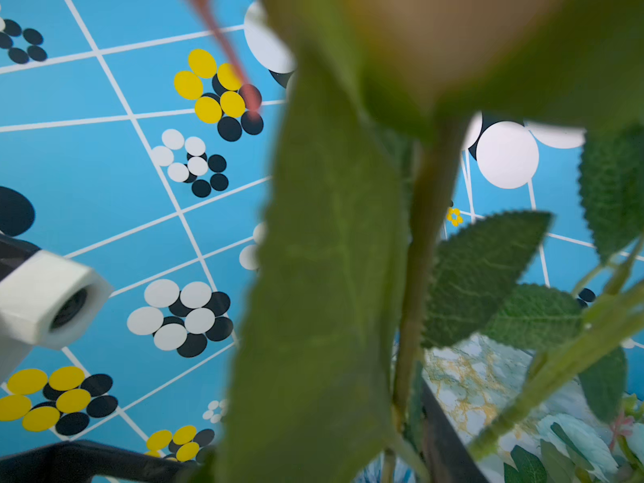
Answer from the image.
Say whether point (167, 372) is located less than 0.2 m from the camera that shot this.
No
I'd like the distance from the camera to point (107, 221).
0.337 m
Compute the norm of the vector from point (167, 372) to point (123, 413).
0.065 m
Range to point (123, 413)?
0.399 m
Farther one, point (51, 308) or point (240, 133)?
Point (240, 133)
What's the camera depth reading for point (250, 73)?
0.360 m
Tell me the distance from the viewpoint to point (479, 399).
0.383 m
